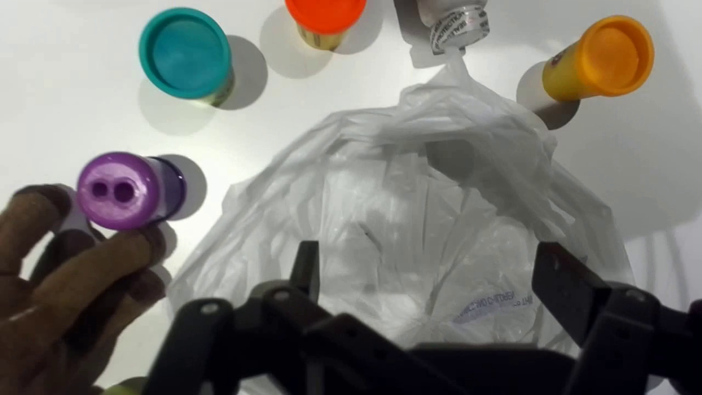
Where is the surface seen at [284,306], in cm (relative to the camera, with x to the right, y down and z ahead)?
(-1.9, 2.9, 10.9)

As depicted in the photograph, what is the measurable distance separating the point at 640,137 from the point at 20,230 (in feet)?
1.44

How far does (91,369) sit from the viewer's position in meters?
0.29

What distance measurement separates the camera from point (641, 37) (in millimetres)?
256

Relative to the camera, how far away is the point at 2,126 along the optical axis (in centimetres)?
27.4

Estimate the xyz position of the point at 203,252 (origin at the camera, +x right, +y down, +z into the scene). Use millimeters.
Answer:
(-104, 36, 281)

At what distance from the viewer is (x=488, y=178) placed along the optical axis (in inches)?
12.10

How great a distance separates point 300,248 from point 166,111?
0.20m

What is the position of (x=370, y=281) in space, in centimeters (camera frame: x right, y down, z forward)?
(1.3, 6.1, 30.0)

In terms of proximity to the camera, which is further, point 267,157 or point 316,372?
point 267,157

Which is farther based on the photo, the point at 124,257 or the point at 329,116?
the point at 329,116

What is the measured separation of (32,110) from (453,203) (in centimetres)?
30.5

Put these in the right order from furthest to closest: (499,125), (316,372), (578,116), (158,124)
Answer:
(578,116) > (158,124) > (499,125) > (316,372)

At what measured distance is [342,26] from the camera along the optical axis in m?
0.24

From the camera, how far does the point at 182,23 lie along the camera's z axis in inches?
9.14

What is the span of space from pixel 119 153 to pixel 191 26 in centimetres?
8.4

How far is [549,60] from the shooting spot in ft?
1.01

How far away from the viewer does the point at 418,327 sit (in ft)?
0.99

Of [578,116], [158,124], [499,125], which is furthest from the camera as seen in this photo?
[578,116]

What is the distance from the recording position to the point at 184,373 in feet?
0.28

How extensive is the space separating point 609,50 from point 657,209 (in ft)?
0.50

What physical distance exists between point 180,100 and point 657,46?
37.0 cm

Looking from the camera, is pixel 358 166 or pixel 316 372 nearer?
pixel 316 372
